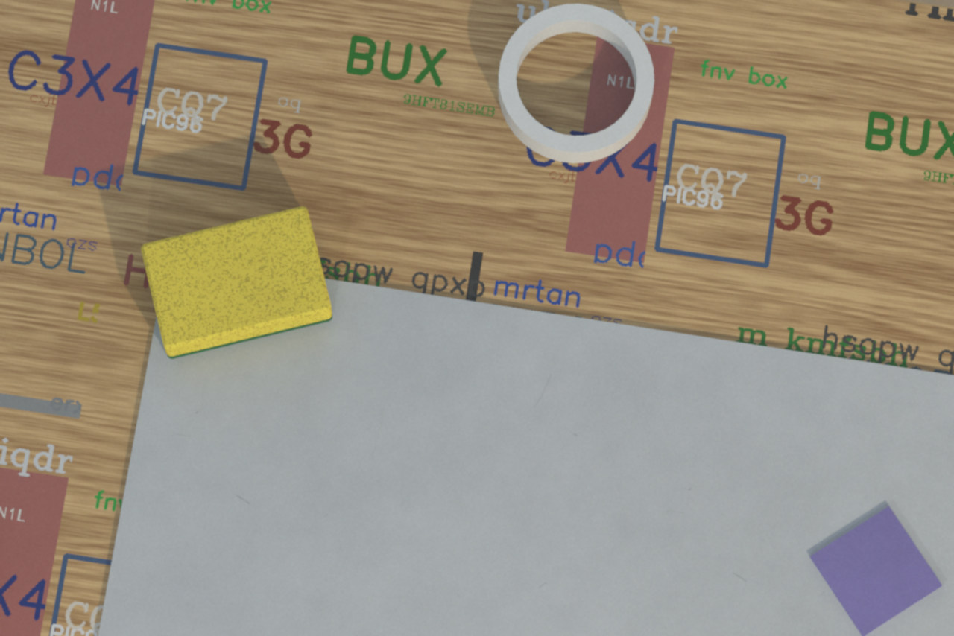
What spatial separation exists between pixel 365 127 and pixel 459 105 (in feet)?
0.201

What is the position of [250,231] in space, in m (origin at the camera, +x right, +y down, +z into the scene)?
(-0.140, -0.054, 2.141)

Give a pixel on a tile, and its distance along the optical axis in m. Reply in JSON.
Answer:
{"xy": [876, 571], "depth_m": 2.125}

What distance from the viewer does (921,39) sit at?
2.210 meters

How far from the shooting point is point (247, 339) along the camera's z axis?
2153 mm

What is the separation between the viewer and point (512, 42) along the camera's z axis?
2.182m

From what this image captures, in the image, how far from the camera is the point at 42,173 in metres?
2.184

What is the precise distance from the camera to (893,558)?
2.127m

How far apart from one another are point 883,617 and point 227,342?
43.7 centimetres

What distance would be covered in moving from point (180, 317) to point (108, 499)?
0.121 m

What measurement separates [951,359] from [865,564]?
0.469ft

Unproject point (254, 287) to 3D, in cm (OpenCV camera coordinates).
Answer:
(-13.7, -1.9, 213.3)

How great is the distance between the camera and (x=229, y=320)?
2128 mm

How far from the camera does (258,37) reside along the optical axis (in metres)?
2.206

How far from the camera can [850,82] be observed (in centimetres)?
220.3
